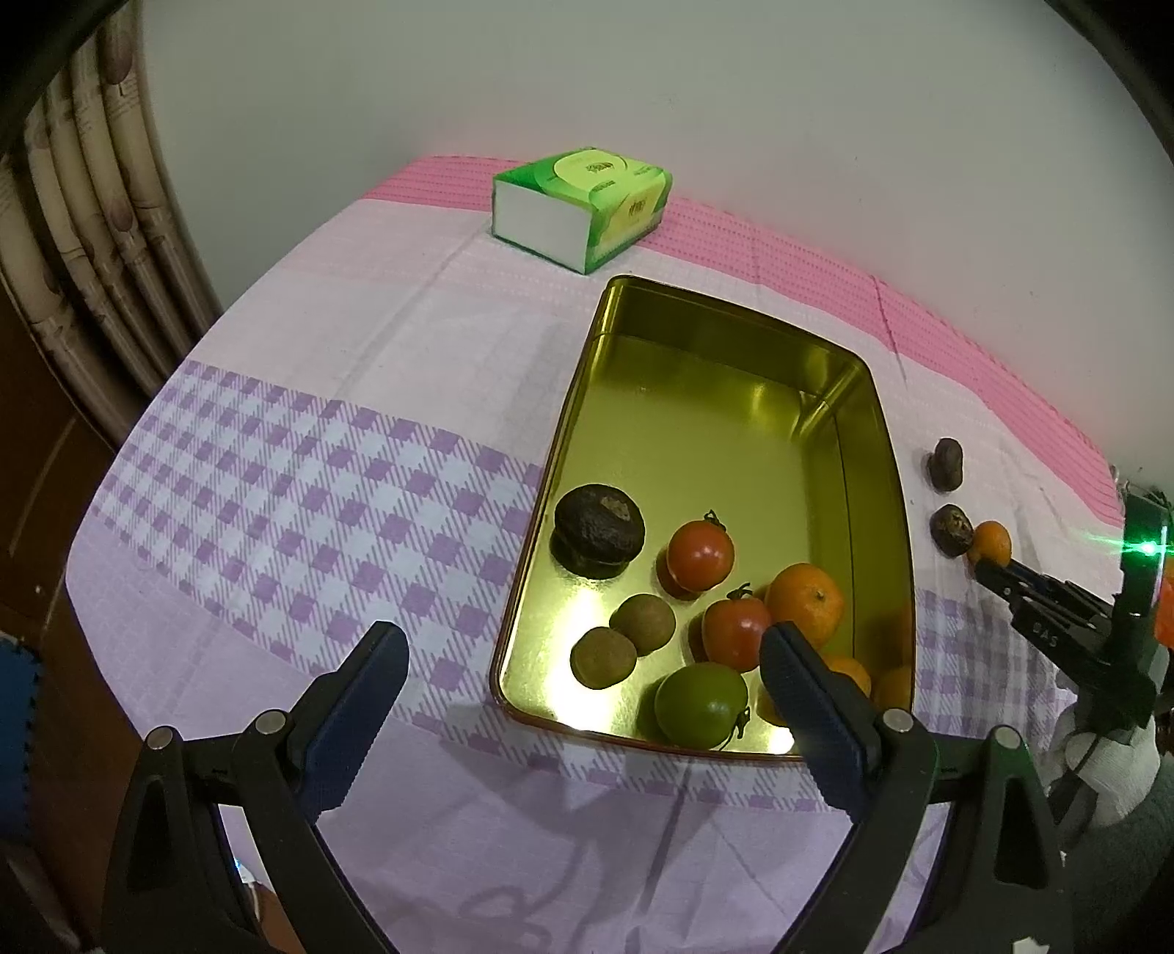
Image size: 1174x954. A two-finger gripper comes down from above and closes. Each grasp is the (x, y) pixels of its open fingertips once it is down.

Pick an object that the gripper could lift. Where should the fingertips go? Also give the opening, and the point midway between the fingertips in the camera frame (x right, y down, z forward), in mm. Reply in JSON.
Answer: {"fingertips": [[594, 605], [646, 680]], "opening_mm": 39, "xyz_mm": [15, 61, 185]}

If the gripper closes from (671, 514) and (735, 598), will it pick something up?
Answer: Yes

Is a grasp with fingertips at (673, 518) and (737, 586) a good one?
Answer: Yes

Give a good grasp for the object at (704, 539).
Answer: [[656, 522], [733, 600]]

